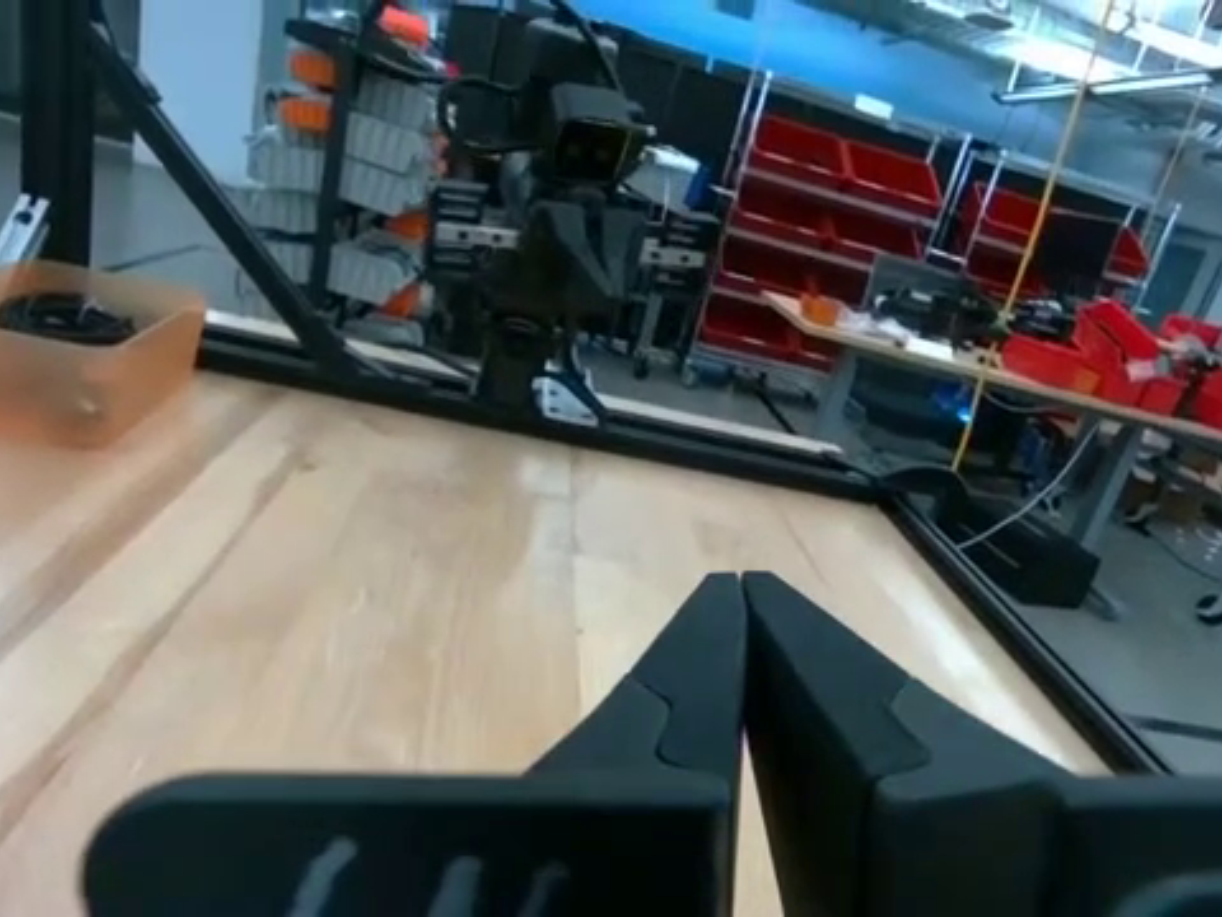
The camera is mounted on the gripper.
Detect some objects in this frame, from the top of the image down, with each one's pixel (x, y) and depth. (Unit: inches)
- red storage bin: [782, 146]; 165.4 in
- red storage bin: [899, 182]; 170.4 in
- red storage bin: [1004, 215]; 177.8 in
- red storage bin: [856, 235]; 171.0 in
- red storage bin: [1129, 258]; 174.8 in
- red storage bin: [994, 271]; 180.0 in
- red storage bin: [846, 286]; 174.3 in
- red storage bin: [1103, 327]; 106.1 in
- red storage bin: [1052, 365]; 102.7 in
- red storage bin: [1164, 396]; 104.4 in

